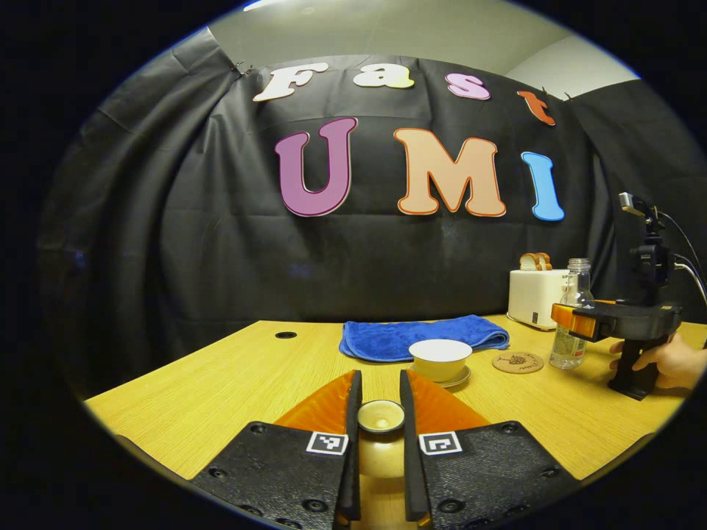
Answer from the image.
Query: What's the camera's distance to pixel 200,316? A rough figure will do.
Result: 631 millimeters.
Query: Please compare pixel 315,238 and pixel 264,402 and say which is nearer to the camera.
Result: Pixel 264,402.
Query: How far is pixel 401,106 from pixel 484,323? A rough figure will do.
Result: 792 millimeters.
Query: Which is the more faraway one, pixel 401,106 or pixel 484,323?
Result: Pixel 401,106.
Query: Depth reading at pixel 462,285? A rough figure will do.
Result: 616 millimeters.
